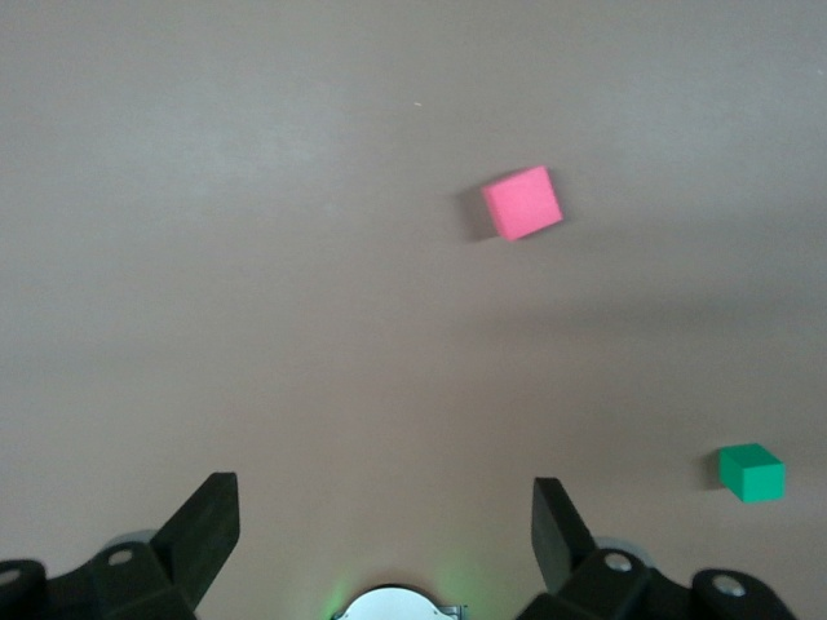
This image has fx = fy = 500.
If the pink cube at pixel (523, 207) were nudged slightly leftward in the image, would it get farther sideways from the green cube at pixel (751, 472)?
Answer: yes
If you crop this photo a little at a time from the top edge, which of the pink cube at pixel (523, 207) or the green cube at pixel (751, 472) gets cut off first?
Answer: the pink cube
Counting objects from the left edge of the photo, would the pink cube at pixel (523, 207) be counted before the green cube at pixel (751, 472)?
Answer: yes
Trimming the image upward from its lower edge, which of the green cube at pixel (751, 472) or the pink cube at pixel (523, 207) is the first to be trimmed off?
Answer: the green cube
